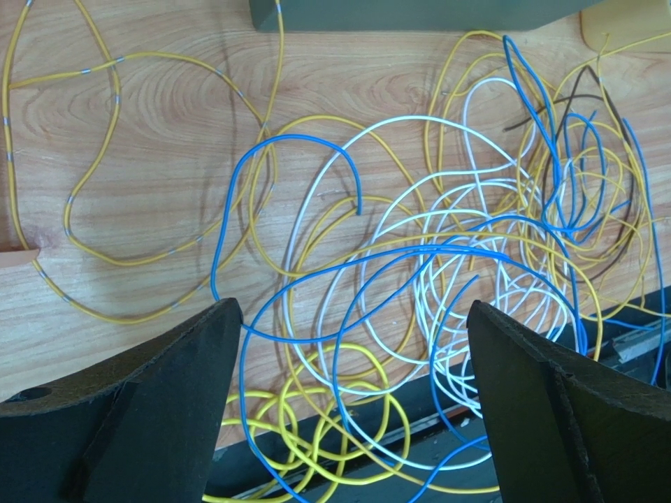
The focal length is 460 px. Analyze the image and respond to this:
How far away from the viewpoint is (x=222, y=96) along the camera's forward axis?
215 millimetres

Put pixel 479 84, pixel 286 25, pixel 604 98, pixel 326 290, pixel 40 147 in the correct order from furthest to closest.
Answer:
pixel 604 98 → pixel 479 84 → pixel 326 290 → pixel 286 25 → pixel 40 147

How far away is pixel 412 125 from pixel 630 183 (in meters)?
0.206

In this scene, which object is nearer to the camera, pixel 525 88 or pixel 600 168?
pixel 525 88

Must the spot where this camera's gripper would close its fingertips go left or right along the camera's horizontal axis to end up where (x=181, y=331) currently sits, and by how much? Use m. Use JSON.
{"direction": "left", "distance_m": 0.044}

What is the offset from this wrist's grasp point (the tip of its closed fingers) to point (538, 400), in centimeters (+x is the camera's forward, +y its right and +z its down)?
(-5.9, 3.5, 1.0)

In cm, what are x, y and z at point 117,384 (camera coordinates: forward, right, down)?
(8.0, -3.8, 2.3)

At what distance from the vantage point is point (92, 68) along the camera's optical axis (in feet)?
0.577

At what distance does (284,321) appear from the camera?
23.3 cm

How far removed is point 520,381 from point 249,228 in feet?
0.503

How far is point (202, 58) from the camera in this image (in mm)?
210

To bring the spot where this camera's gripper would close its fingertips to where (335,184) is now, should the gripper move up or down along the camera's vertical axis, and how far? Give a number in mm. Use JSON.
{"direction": "up", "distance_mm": 56}

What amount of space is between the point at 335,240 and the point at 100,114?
4.79 inches

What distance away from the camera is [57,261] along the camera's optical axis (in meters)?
0.192

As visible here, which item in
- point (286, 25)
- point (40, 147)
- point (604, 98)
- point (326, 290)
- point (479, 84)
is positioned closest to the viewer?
point (40, 147)

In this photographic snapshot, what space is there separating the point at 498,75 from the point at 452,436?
0.759 feet

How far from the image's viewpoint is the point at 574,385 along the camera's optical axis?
78mm

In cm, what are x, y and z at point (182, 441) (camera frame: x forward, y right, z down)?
(10.1, -3.4, 4.2)

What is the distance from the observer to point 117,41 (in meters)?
0.196

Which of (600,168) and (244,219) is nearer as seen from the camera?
(244,219)

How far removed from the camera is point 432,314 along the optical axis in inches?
10.49

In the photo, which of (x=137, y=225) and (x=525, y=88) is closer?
(x=137, y=225)

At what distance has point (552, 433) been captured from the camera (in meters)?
0.083

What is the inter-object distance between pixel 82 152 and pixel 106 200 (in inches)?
0.84

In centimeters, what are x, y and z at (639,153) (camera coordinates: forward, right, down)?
(33.5, 23.3, -7.5)

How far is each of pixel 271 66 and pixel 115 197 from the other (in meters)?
0.096

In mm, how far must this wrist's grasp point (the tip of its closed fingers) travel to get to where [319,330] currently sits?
95
